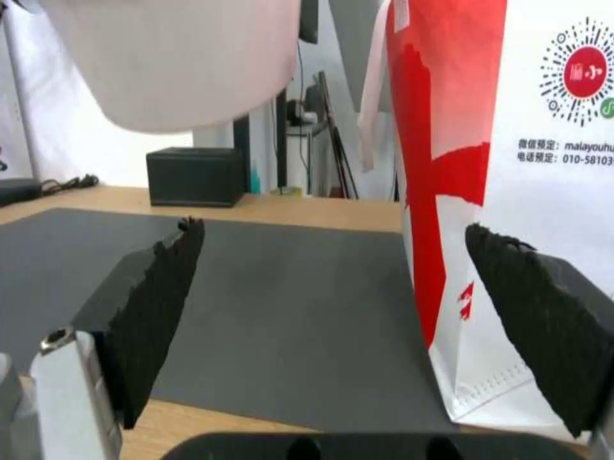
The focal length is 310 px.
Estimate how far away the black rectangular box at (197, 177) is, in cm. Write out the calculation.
True size ~ 22.8 cm
Edges: (148, 176), (244, 178)
Size in the image = sqrt((244 - 148)**2 + (178 - 176)**2) = 96 px
Distance from the camera = focal length * true size / size in the image = 310 * 22.8 / 96 = 73.6 cm
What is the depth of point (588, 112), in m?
0.187
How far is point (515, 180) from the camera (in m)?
0.204
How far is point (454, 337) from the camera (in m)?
0.241
